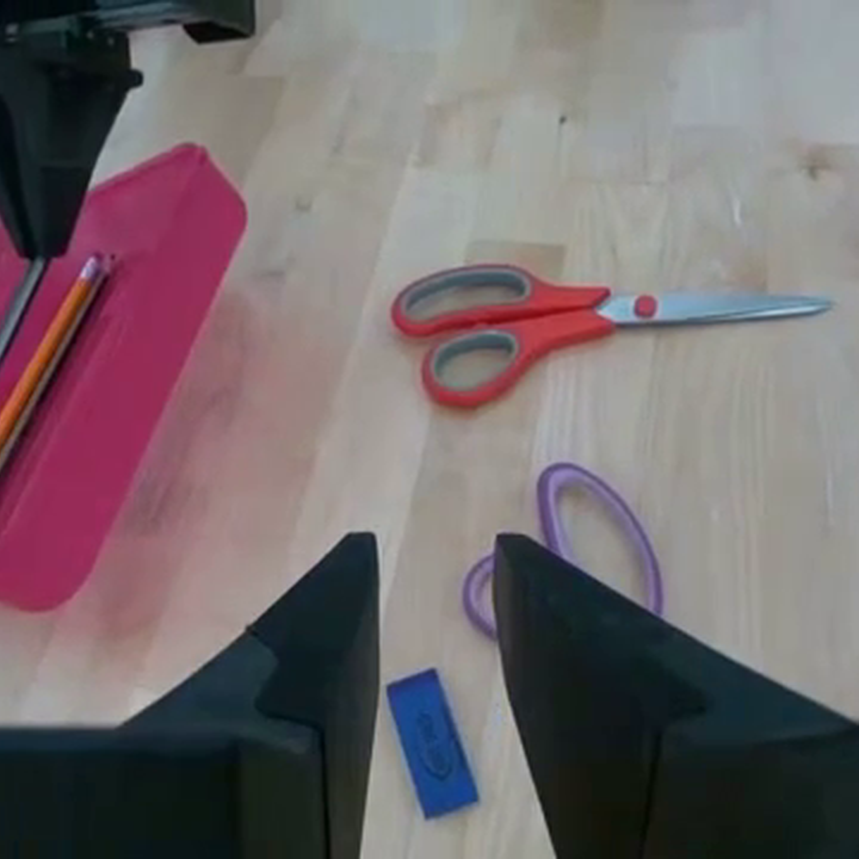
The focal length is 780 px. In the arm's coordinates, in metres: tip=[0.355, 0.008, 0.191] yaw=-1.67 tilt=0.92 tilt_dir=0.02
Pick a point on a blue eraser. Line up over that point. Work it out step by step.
Blue eraser: pixel (430, 740)
Where the gripper would land: (481, 780)
Error right in the picture ≈ -0.017 m
Error up in the picture ≈ 0.012 m
Picture right, in the arm's axes = (cos(yaw), sin(yaw)) = (cos(-1.67), sin(-1.67)) = (-0.099, -0.995)
Picture up, in the arm's axes = (-sin(yaw), cos(yaw)) = (0.995, -0.099)
Move = error right × picture right + error up × picture up = -0.017 × (-0.099, -0.995) + 0.012 × (0.995, -0.099) = (0.014, 0.016) m
Target = tip + move = (0.355, 0.008) + (0.014, 0.016) = (0.369, 0.024) m
Length of the move = √(0.014² + 0.016²) = 0.021 m
Already lined up (within 0.02 m)? 0.021 ≥ 0.02, so no
